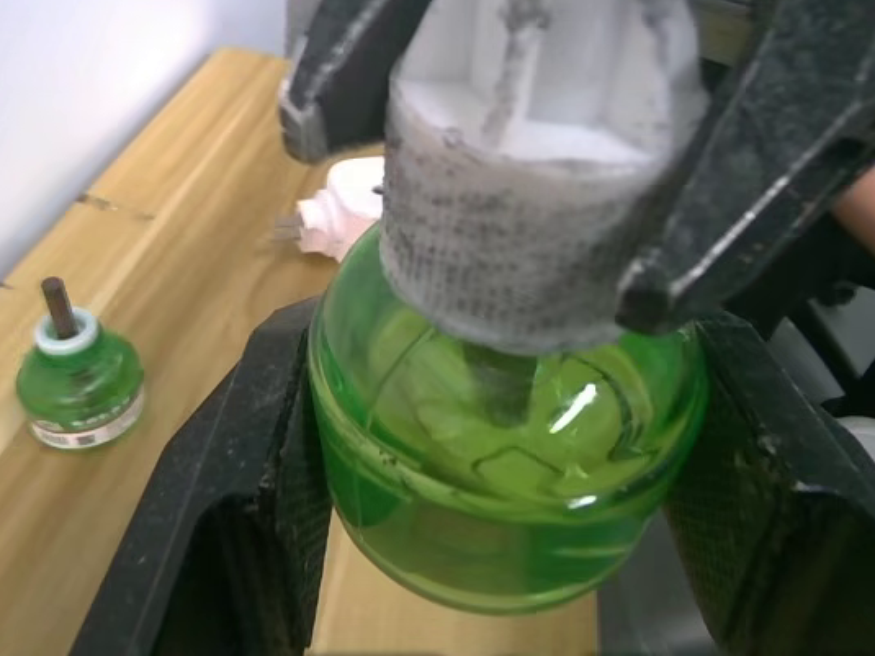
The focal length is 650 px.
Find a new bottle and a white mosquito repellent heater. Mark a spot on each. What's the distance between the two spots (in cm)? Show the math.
New bottle: at (506, 444), depth ~ 6.0 cm
White mosquito repellent heater: at (342, 206), depth ~ 33.5 cm
Gap in the image plane ~ 6.7 cm
Depth gap = 33.5 - 6.0 = 27.5 cm
Straight-line distance = sqrt(gap in the image plane**2 + depth gap**2) = sqrt(6.7**2 + 27.5**2) = 28.3 cm
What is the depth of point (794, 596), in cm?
6.0
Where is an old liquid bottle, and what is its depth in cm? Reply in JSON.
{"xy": [80, 386], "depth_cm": 24.2}
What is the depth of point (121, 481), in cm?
25.5
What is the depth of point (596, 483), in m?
0.062
